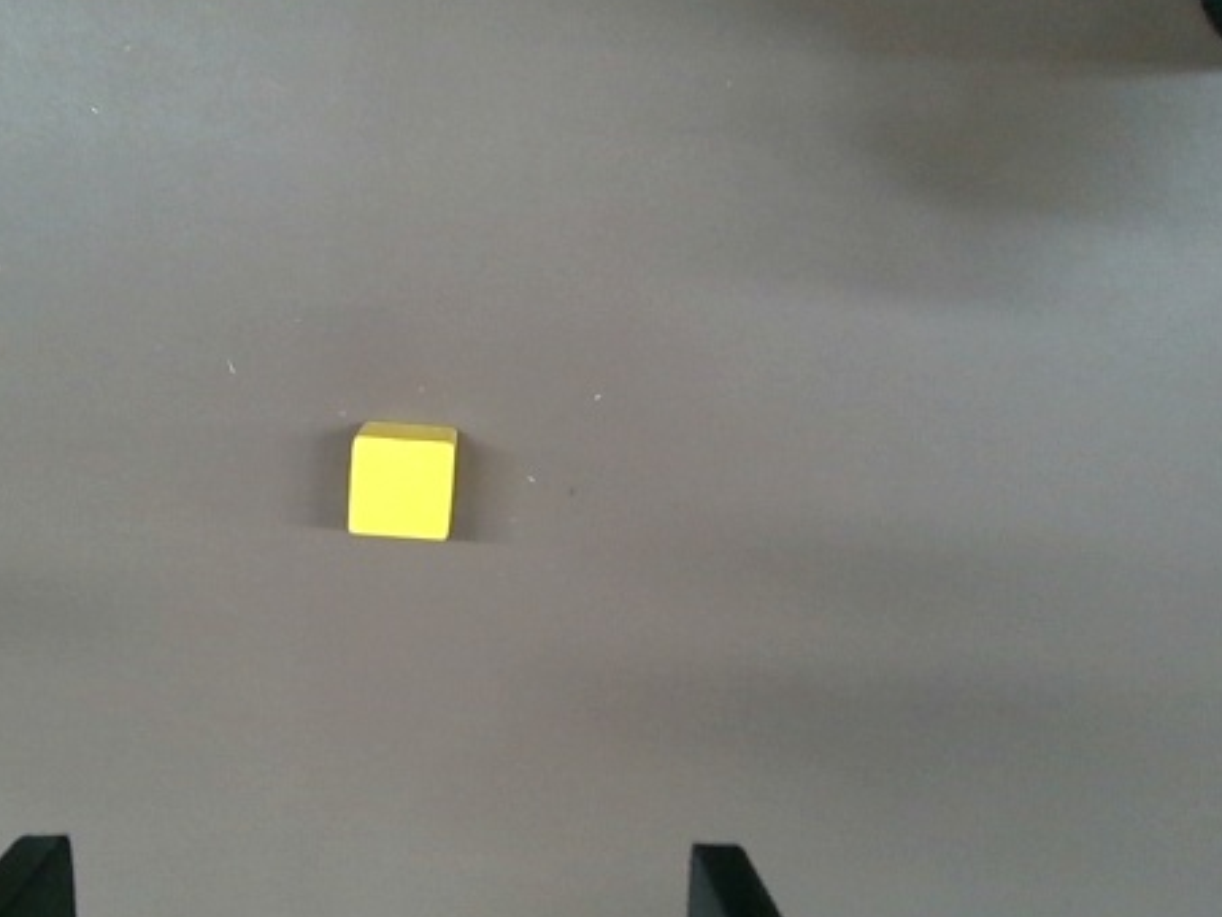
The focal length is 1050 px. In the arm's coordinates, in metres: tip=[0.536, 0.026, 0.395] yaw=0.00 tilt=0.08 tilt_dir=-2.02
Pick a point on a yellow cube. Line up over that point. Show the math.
Yellow cube: at (406, 485)
Where the gripper would land: (456, 476)
Offset right in the image: about -0.024 m
Offset up in the image: about -0.004 m
Image right, in the arm's axes = (cos(yaw), sin(yaw)) = (cos(0.00), sin(0.00)) = (1.000, 0.000)
Image up, in the arm's axes = (-sin(yaw), cos(yaw)) = (0.000, 1.000)
Move = offset right * image right + offset up * image up = -0.024 * (1.000, 0.000) + (-0.004) * (0.000, 1.000) = (-0.024, -0.004) m
New position = tip + move = (0.536, 0.026) + (-0.024, -0.004) = (0.512, 0.022) m
Length of the move = sqrt((-0.024)^2 + (-0.004)^2) = 0.024 m
Lined up already (within 0.02 m)? 0.024 >= 0.02, so no
